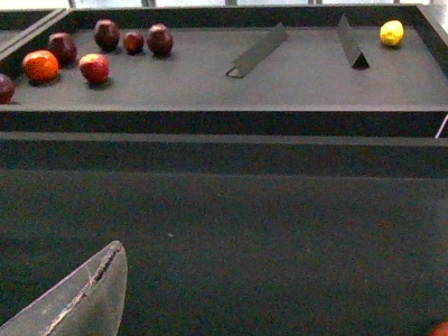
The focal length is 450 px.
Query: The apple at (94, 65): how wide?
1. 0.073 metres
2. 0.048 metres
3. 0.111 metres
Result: 1.
